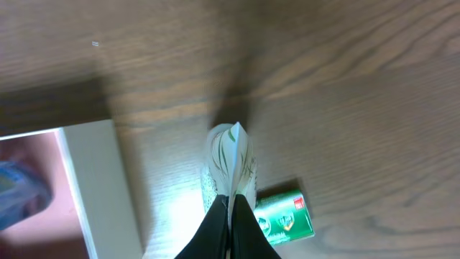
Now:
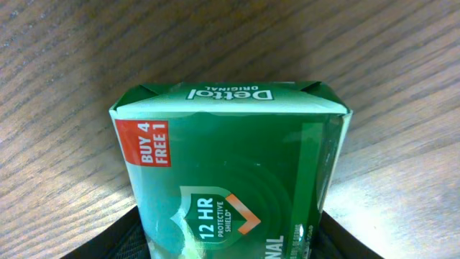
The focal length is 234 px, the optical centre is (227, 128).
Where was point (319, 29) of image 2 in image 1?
[277, 181]
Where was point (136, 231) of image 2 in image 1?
on the gripper
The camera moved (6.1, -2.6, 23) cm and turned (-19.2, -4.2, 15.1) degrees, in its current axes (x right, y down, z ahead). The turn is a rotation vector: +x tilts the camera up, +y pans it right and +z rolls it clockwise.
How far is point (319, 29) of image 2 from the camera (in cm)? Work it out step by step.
In image 1: (277, 181)
Lens distortion: small
Corrected for the turn = (277, 181) rotated by (19.2, 4.2, -15.1) degrees = (297, 85)
Parallax in y = 85 - 29 = 56 px
Pixels from centre = 85 - 128 = -43 px
Depth = (focal length * move down - pixels from centre * move ahead) / parallax = (234 * (-2.6) - (-43) * 23) / 56 = (-608.4 - (-989)) / 56 = 380.6 / 56 = 6.8 cm
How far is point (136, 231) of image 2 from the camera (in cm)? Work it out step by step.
In image 1: it moves with the camera, so can't triangulate
Depth ~ 7.3 cm
